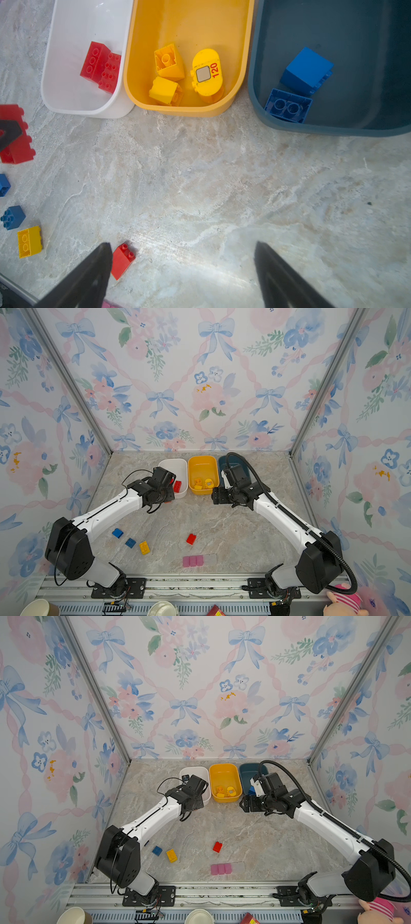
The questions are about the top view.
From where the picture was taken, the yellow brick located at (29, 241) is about 285 millimeters away.
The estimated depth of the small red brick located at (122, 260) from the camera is 259 millimeters.
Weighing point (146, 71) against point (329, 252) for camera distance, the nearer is point (329, 252).
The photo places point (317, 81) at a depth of 218 millimeters.
